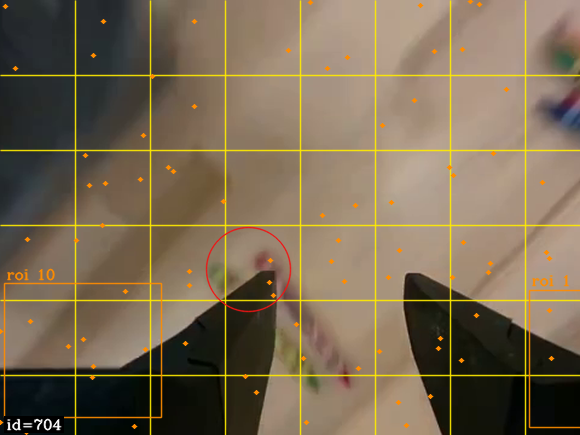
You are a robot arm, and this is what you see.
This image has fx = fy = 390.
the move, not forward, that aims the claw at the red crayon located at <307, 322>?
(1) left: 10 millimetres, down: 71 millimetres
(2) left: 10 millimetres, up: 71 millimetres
1
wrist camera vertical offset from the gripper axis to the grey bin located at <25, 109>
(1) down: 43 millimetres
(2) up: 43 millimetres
2
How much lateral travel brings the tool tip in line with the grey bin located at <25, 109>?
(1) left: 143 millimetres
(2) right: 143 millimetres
1
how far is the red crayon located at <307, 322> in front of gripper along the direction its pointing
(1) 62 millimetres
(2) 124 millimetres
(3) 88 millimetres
3
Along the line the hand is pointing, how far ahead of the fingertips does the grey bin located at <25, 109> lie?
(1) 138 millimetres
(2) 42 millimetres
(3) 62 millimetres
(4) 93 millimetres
4
